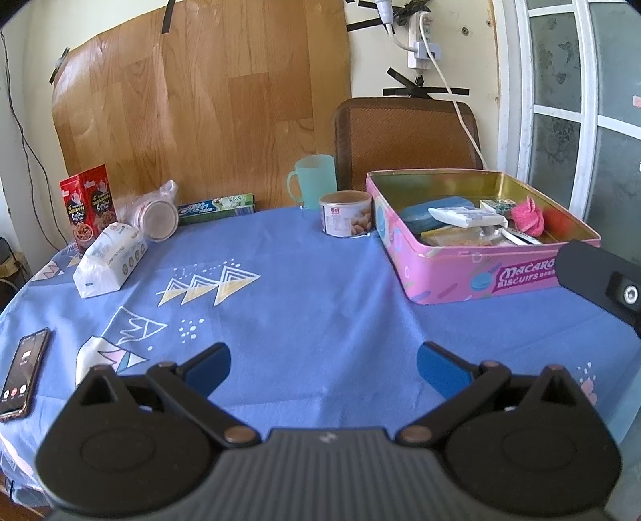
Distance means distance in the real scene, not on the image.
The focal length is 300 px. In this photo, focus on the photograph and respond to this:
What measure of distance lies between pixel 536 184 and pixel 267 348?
744 millimetres

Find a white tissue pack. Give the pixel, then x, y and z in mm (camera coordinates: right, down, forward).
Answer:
[110,258], at (-328, -22, 361)

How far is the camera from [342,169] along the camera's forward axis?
625 mm

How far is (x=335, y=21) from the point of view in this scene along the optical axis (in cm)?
46.5

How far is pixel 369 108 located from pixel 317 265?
0.406 meters

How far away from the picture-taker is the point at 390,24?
42.4 centimetres

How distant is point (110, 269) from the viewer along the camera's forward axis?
0.353 meters

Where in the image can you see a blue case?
(430, 211)

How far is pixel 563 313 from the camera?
10.33 inches

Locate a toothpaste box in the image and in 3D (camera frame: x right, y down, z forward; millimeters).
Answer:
(217, 205), at (-238, -146, 600)

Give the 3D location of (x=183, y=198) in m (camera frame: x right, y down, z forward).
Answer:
(-0.346, -0.180, 0.639)

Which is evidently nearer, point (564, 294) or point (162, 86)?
point (564, 294)

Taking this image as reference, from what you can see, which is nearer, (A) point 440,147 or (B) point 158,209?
(B) point 158,209

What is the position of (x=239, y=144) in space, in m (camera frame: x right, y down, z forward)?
(-0.194, -0.287, 0.595)

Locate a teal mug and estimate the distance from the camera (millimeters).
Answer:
(313, 182), 571 millimeters

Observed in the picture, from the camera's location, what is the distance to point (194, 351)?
261 millimetres

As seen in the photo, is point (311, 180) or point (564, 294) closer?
point (564, 294)

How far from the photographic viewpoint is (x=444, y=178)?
537 mm

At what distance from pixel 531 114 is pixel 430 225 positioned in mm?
505

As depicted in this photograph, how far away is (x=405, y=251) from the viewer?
305mm

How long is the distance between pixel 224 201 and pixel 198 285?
0.300 metres

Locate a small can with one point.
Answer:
(347, 214)

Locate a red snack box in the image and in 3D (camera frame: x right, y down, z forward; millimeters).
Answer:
(87, 205), at (-479, -134, 435)
